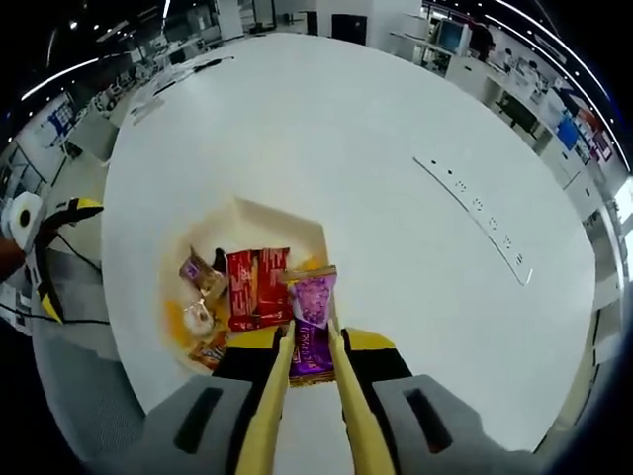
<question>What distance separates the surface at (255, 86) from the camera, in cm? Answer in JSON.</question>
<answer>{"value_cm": 45.0}</answer>
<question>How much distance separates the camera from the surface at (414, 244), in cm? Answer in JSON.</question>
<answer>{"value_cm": 24.1}</answer>
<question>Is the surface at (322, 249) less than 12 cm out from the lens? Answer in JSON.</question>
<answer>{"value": false}</answer>
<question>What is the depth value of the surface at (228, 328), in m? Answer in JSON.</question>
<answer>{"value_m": 0.192}</answer>
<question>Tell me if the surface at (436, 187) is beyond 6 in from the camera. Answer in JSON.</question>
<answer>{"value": true}</answer>
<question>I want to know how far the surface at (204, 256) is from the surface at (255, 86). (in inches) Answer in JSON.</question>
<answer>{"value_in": 19.4}</answer>
